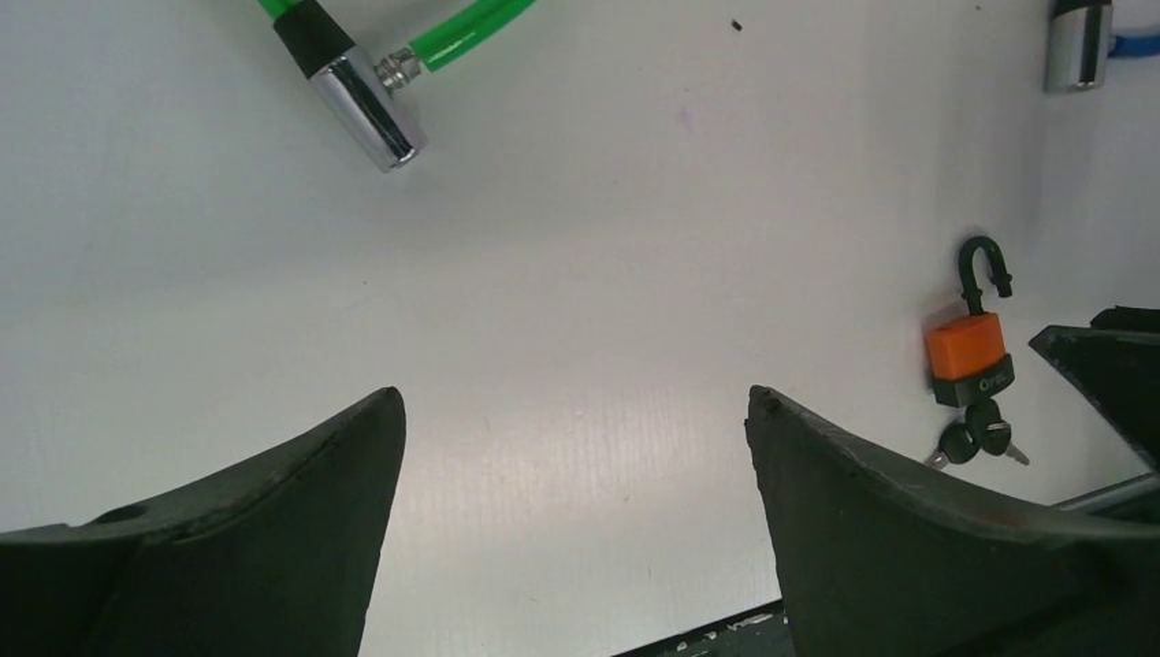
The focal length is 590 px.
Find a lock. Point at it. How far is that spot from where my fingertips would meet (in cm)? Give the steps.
Where the fingertips would meet: at (576, 401), depth ≈ 14.9 cm
Lock: at (973, 368), depth ≈ 32.2 cm
Forward = object depth - fingertip depth = 32.2 - 14.9 = 17.3 cm
Right of the fingertips ≈ 21.7 cm
Down from the fingertips ≈ 0.3 cm
Total distance = √(forward² + right² + down²) = √(17.3² + 21.7² + 0.3²) = 27.8 cm
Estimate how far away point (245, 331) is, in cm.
22.1
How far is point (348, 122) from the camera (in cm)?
20.7
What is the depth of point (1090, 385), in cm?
25.9
